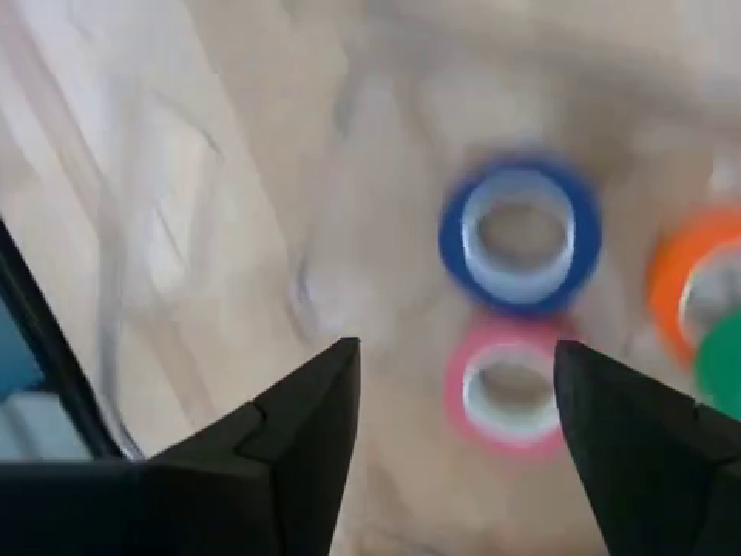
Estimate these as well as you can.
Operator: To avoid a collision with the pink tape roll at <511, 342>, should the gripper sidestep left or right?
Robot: left
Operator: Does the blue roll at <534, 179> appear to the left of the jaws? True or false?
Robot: false
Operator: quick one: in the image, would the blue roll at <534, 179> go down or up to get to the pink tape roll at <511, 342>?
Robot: down
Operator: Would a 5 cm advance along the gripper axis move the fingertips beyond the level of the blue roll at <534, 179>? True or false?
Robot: false
